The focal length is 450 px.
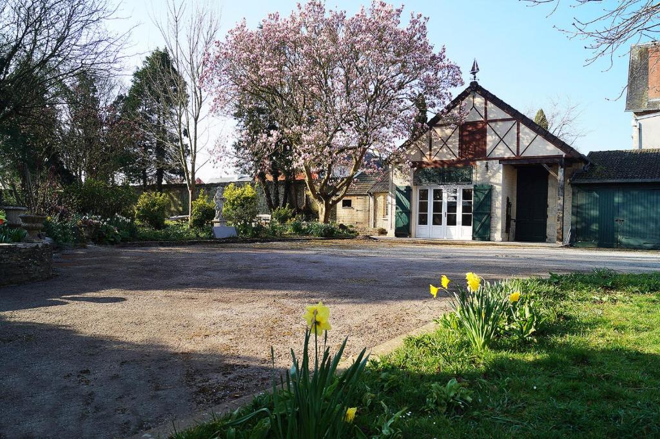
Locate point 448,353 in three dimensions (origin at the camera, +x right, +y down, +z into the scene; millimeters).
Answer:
(826, 936, 3109)

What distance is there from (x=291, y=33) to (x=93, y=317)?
1486cm

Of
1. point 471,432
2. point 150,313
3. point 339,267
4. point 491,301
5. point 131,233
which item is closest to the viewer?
point 471,432

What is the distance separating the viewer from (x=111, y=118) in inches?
865

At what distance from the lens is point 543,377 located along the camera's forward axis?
2.67m

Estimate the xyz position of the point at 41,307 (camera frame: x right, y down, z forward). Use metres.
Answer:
(-3.08, 0.93, 4.75)

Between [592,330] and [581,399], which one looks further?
[592,330]

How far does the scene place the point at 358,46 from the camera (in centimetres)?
1633

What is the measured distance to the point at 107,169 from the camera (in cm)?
2130

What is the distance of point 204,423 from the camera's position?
6.91ft

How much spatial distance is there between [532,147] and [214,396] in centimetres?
1764

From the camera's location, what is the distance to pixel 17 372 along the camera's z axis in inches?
114

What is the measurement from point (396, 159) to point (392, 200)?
2253 millimetres

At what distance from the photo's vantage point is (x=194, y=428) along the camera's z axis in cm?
205

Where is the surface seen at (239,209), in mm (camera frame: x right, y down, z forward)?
(-3418, -365, 16812)

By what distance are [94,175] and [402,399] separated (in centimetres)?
2107

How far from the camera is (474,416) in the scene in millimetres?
2217

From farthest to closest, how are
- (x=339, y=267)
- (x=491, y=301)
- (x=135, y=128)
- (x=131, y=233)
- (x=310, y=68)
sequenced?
(x=135, y=128), (x=310, y=68), (x=131, y=233), (x=339, y=267), (x=491, y=301)

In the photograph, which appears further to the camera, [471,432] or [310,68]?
[310,68]

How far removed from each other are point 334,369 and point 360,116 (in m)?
16.1

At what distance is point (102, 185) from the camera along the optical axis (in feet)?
48.1

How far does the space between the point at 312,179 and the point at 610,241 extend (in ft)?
38.4

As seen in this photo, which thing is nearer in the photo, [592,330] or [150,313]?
[592,330]
